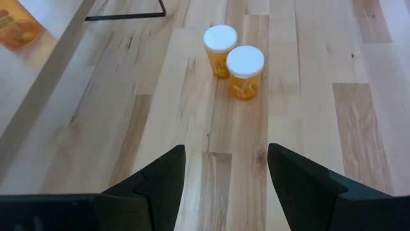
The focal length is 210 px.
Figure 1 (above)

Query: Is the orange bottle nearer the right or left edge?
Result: left
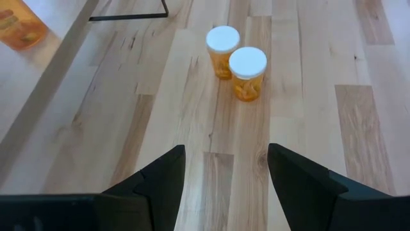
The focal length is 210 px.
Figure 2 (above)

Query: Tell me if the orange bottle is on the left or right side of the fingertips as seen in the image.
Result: left
